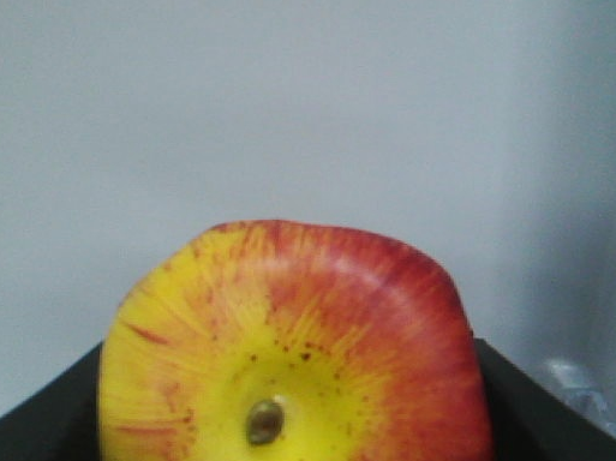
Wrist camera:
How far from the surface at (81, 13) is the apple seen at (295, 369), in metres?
0.138 metres
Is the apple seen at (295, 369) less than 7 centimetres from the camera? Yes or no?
No
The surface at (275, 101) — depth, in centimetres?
18.1 centimetres
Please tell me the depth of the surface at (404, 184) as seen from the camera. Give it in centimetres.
18.7 centimetres
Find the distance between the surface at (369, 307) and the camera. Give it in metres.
0.089 metres
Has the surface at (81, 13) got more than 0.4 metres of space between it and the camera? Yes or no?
No
